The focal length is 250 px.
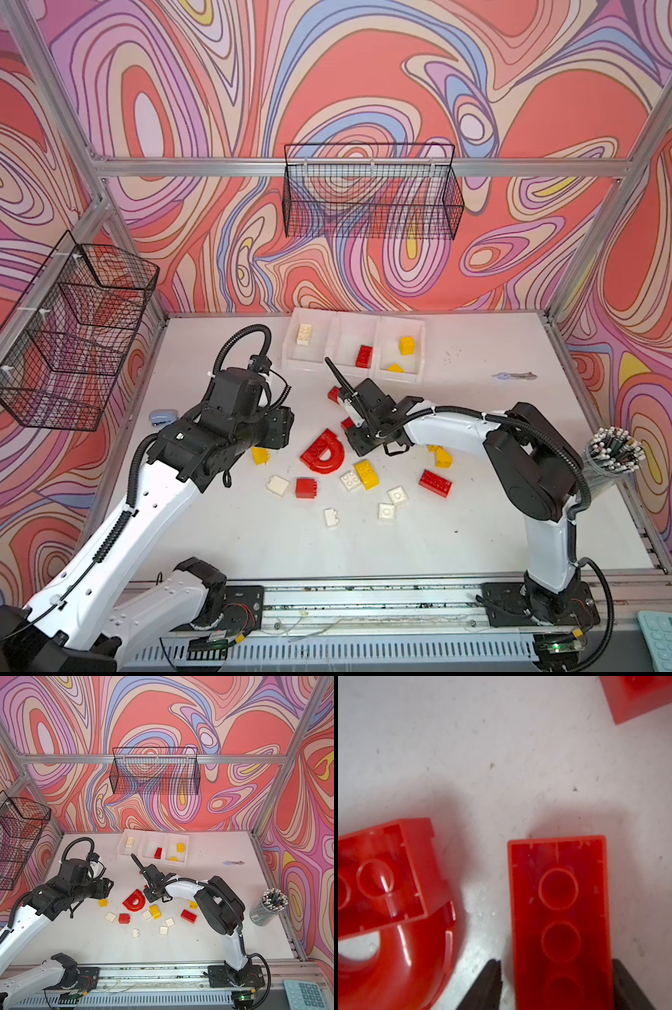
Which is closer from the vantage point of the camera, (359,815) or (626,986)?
(626,986)

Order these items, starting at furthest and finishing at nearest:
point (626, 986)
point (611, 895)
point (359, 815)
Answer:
1. point (359, 815)
2. point (611, 895)
3. point (626, 986)

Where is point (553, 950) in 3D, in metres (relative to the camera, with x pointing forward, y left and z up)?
(0.081, -0.016, -0.033)

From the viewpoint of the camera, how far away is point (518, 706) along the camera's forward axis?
0.335 feet

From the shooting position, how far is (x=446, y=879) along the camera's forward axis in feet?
0.373

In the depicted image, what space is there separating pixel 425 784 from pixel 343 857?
0.127ft

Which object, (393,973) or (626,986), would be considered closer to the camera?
(626,986)

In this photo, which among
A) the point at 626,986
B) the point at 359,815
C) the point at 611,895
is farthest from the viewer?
the point at 359,815

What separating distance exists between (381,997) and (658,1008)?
0.358 feet

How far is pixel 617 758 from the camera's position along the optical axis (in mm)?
94

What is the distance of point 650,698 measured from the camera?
79 mm

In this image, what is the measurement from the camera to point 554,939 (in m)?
0.082

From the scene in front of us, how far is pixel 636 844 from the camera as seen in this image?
9.4 centimetres

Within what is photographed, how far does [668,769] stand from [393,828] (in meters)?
0.106

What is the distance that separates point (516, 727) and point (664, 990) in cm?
11.9

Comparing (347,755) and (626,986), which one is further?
(347,755)

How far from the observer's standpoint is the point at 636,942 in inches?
3.77

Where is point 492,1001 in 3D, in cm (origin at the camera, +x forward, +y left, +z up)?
(8.6, 0.3, -4.9)

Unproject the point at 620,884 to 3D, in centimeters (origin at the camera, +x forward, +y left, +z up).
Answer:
(9.6, -4.8, -1.6)

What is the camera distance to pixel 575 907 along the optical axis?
0.081 metres

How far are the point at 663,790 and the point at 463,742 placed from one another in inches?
3.35

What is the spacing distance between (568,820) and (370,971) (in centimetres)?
9.7

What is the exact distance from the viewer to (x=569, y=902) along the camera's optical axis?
0.078m
